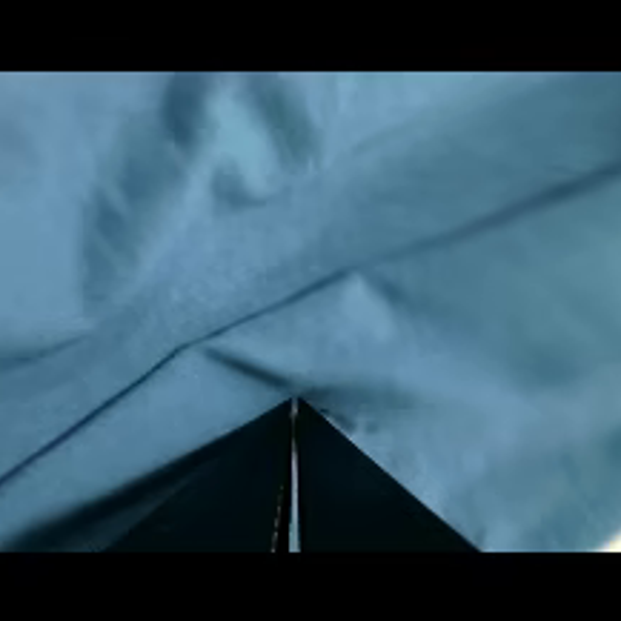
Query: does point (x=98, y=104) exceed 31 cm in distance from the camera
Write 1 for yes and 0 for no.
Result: 0
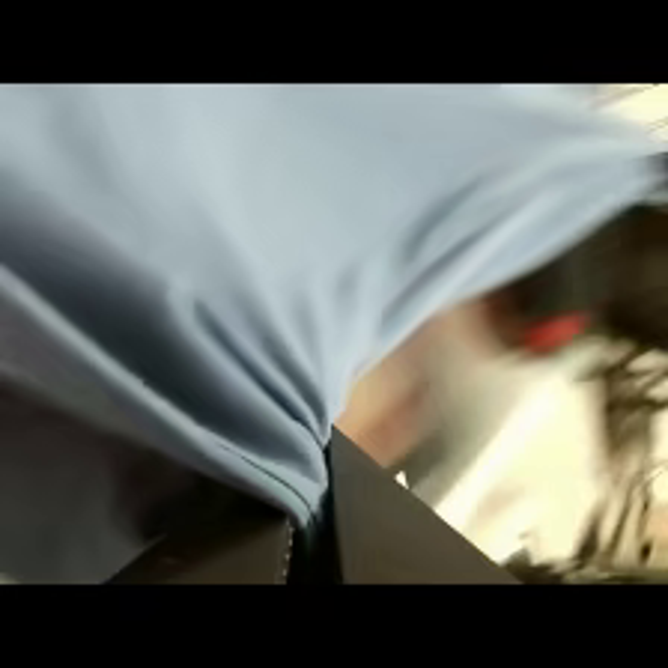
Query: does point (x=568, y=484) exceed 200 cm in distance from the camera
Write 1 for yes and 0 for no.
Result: 0
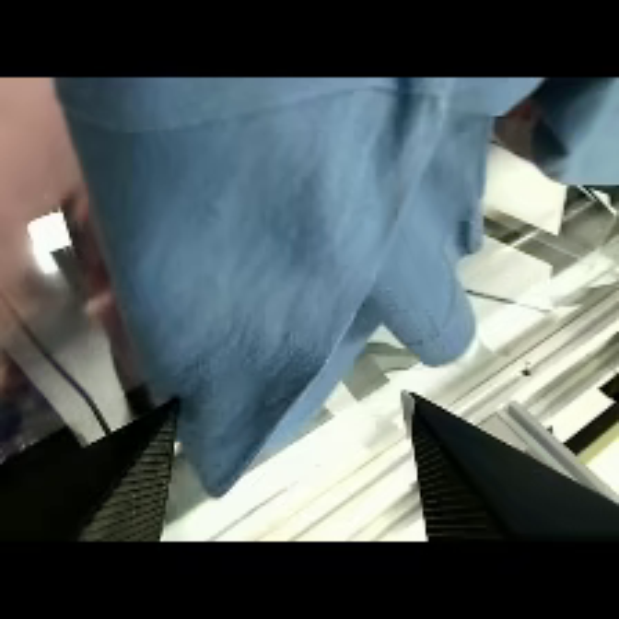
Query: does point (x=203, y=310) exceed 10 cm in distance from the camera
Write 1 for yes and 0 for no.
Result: 1
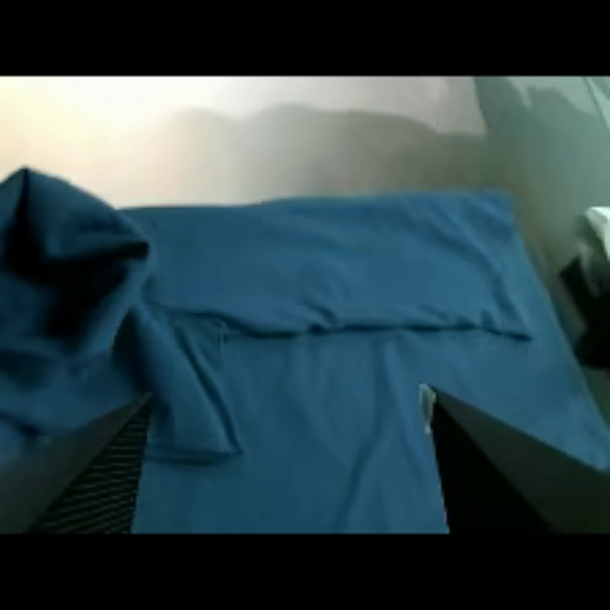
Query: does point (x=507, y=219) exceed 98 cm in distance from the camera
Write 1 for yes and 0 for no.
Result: 0
